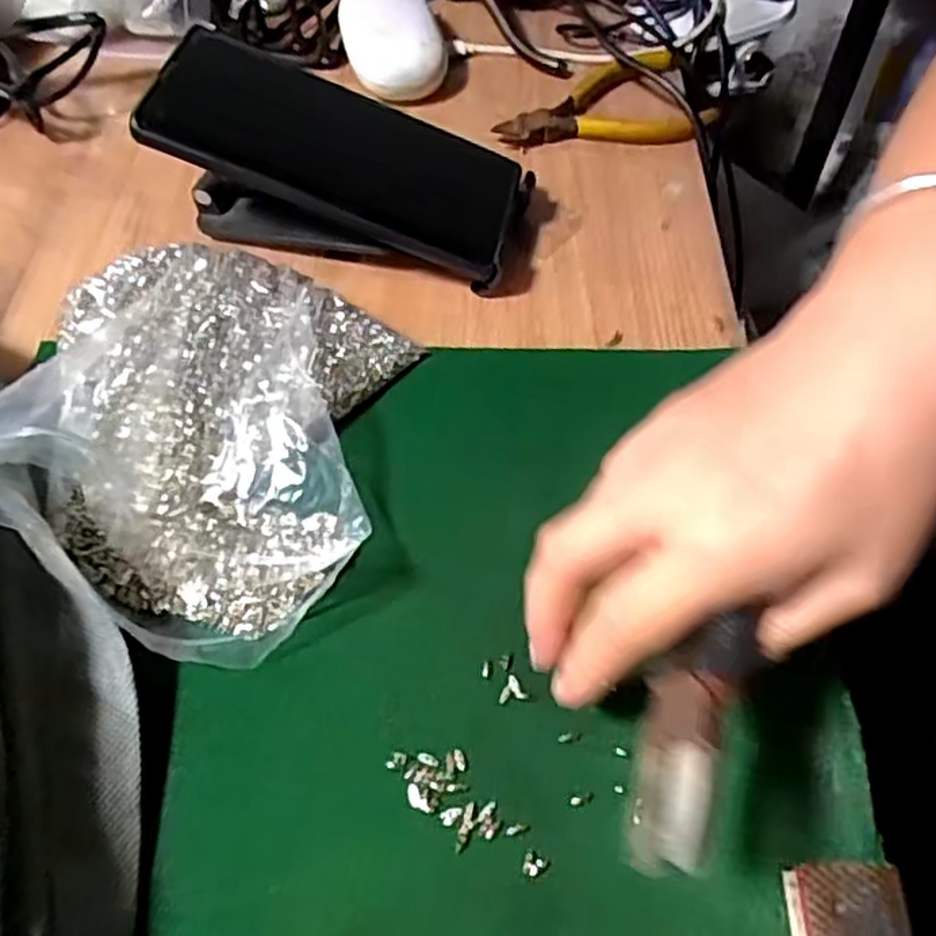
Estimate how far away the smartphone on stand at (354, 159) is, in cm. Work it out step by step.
Opposite edges: (156, 76), (512, 234)
Real span across the view ~ 17.8 cm
Apparent span = sqrt((512 - 156)**2 + (234 - 76)**2) = 389 px
Focal length ~ 840 px
Distance from the camera = focal length * real span / apparent span = 840 * 17.8 / 389 = 38.4 cm
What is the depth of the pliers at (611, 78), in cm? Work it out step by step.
Opposite edges: (496, 124), (718, 118)
Real span across the view ~ 12.4 cm
Apparent span = sqrt((718 - 496)**2 + (124 - 118)**2) = 222 px
Distance from the camera = focal length * real span / apparent span = 840 * 12.4 / 222 = 46.9 cm
